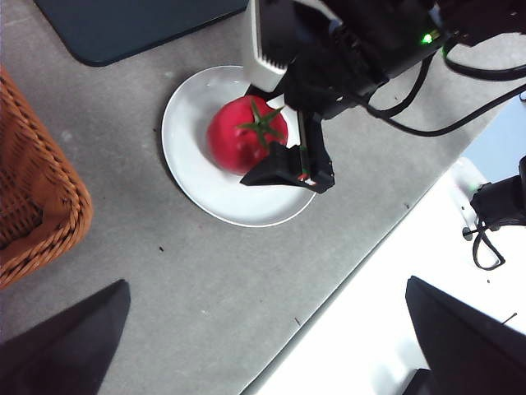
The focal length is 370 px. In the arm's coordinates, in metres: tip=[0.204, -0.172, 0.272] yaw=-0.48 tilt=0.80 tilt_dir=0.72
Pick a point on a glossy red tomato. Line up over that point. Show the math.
Glossy red tomato: pixel (242, 136)
Where the gripper would land: (174, 326)
Offset right in the image ≈ 0.042 m
Offset up in the image ≈ 0.171 m
Image right, in the arm's axes = (cos(yaw), sin(yaw)) = (cos(-0.48), sin(-0.48)) = (0.887, -0.462)
Image up, in the arm's axes = (-sin(yaw), cos(yaw)) = (0.462, 0.887)
Move = offset right · image right + offset up · image up = 0.042 · (0.887, -0.462) + 0.171 · (0.462, 0.887) = (0.116, 0.132) m
New position = tip + move = (0.204, -0.172) + (0.116, 0.132) = (0.320, -0.040) m
Distance to move = √(0.116² + 0.132²) = 0.176 m
Lined up before moving (within 0.02 m)? 0.176 ≥ 0.02, so no
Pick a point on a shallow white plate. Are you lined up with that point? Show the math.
Shallow white plate: pixel (198, 181)
Where the gripper would land: (174, 326)
Offset right in the image ≈ 0.011 m
Offset up in the image ≈ 0.142 m
Image right, in the arm's axes = (cos(yaw), sin(yaw)) = (cos(-0.48), sin(-0.48)) = (0.887, -0.462)
Image up, in the arm's axes = (-sin(yaw), cos(yaw)) = (0.462, 0.887)
Move = offset right · image right + offset up · image up = 0.011 · (0.887, -0.462) + 0.142 · (0.462, 0.887) = (0.075, 0.121) m
New position = tip + move = (0.204, -0.172) + (0.075, 0.121) = (0.279, -0.051) m
Distance to move = √(0.075² + 0.121²) = 0.142 m
Lined up (within 0.02 m)? 0.142 ≥ 0.02, so no
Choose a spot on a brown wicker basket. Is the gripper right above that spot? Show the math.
Brown wicker basket: pixel (34, 189)
Where the gripper would land: (174, 326)
Offset right in the image ≈ -0.127 m
Offset up in the image ≈ 0.105 m
Image right, in the arm's axes = (cos(yaw), sin(yaw)) = (cos(-0.48), sin(-0.48)) = (0.887, -0.462)
Image up, in the arm's axes = (-sin(yaw), cos(yaw)) = (0.462, 0.887)
Move = offset right · image right + offset up · image up = -0.127 · (0.887, -0.462) + 0.105 · (0.462, 0.887) = (-0.064, 0.152) m
New position = tip + move = (0.204, -0.172) + (-0.064, 0.152) = (0.140, -0.020) m
Distance to move = √((-0.064)² + 0.152²) = 0.165 m
Lined up (within 0.02 m)? 0.165 ≥ 0.02, so no
